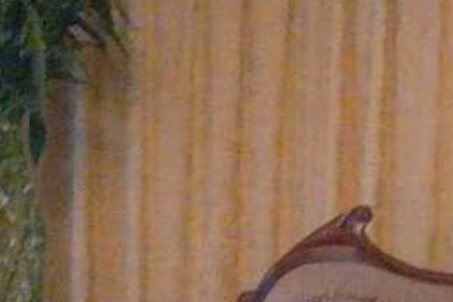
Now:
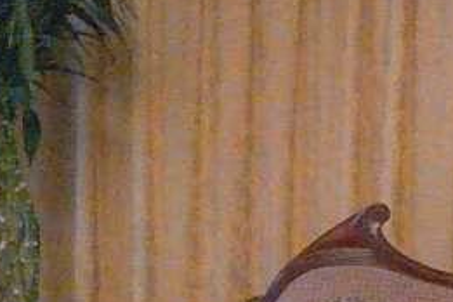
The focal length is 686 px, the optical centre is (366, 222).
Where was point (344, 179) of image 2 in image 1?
[329, 182]
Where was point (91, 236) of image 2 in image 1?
[86, 235]
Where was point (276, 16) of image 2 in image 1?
[266, 29]
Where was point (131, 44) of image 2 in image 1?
[129, 54]
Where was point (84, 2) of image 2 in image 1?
[88, 15]
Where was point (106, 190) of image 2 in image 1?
[102, 191]
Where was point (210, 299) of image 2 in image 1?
[200, 295]
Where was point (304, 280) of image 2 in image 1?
[293, 275]
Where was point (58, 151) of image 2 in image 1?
[55, 154]
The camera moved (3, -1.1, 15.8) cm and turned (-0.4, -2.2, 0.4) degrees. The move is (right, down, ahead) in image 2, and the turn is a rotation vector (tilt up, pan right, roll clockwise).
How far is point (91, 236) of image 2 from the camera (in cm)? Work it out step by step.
Same point in image 1: (86, 235)
Lens distortion: small
With the camera's turn undone = (86, 235) rotated by (0.4, 2.2, -0.4) degrees = (116, 232)
Shift in x = 116 - 91 = 25 px
Pixels from centre = 116 - 366 = -250 px
Depth = (focal length * move right - pixels from centre * move ahead) / shift = (686 * 3 - (-250) * 15.8) / 25 = (2058 - (-3950)) / 25 = 6008 / 25 = 240.3 cm
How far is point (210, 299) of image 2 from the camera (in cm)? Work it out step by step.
Same point in image 1: (200, 295)
Lens distortion: small
With the camera's turn undone = (200, 295) rotated by (0.4, 2.2, -0.4) degrees = (228, 291)
Shift in x = 228 - 210 = 18 px
Pixels from centre = 228 - 366 = -138 px
Depth = (focal length * move right - pixels from centre * move ahead) / shift = (686 * 3 - (-138) * 15.8) / 18 = (2058 - (-2180.4)) / 18 = 4238.4 / 18 = 235.5 cm
